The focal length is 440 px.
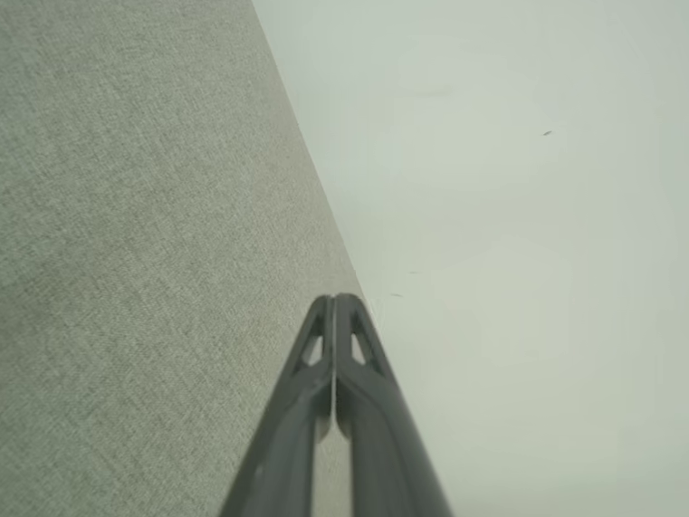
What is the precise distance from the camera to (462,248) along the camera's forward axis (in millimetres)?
533

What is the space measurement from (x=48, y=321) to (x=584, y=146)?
506mm

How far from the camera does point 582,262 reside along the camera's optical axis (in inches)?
20.42

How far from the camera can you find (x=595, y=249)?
0.512 m

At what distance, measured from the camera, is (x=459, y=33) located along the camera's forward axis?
475 millimetres

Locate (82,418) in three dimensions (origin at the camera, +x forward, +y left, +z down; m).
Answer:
(0.150, 0.095, 0.058)

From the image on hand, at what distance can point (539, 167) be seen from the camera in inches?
19.41

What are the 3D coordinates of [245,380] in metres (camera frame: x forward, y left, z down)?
(0.241, 0.055, 0.068)

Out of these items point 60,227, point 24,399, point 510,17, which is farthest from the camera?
point 510,17

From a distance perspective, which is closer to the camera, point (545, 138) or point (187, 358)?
point (187, 358)

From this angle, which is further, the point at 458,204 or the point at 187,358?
the point at 458,204

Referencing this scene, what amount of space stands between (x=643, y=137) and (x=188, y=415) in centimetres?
50.7

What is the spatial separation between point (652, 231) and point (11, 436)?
583 mm

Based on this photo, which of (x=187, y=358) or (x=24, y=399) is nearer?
(x=24, y=399)

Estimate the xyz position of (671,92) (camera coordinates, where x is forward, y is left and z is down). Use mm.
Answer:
(454, -324, -164)

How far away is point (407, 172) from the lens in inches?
20.13

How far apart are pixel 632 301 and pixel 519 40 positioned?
319mm

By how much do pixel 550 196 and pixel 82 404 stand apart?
1.606ft

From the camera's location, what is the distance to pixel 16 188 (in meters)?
0.152

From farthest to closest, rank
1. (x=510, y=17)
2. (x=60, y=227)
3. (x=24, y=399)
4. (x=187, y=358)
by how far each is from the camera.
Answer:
(x=510, y=17)
(x=187, y=358)
(x=60, y=227)
(x=24, y=399)

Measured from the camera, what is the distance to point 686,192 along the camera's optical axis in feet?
1.569

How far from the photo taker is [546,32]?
0.461 metres

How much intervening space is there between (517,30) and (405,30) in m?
0.112
